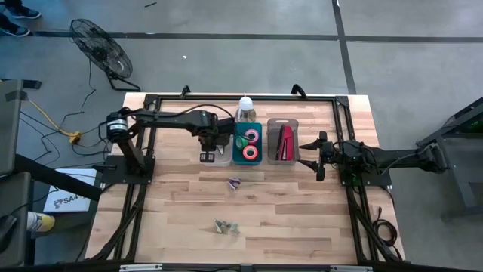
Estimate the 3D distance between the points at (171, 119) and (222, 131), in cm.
18.8
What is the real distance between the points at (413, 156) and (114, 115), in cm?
97.6
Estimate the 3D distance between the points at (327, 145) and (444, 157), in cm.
41.6
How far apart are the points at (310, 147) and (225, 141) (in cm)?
33.6
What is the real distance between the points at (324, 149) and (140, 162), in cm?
67.2
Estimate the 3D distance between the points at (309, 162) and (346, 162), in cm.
13.2
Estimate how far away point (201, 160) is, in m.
0.917
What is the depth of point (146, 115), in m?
0.688
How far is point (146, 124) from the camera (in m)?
0.686
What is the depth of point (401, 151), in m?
0.839
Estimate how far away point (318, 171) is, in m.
0.859
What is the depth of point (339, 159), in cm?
87.2
